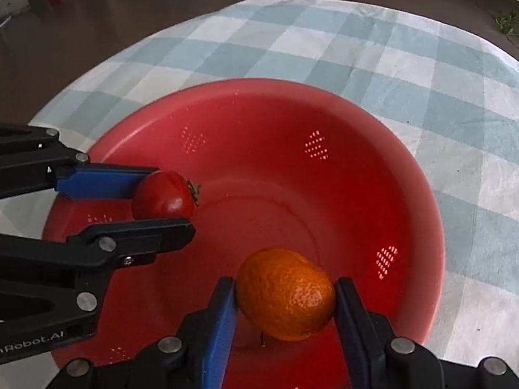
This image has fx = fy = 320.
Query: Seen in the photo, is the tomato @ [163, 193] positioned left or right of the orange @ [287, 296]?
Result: left
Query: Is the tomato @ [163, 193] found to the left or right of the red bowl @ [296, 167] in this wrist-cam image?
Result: left
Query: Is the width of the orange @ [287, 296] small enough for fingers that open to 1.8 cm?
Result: no
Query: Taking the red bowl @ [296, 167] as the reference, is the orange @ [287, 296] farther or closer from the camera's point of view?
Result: closer
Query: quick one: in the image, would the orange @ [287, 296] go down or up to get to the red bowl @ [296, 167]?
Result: up
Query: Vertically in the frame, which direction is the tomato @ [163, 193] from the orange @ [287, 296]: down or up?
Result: up
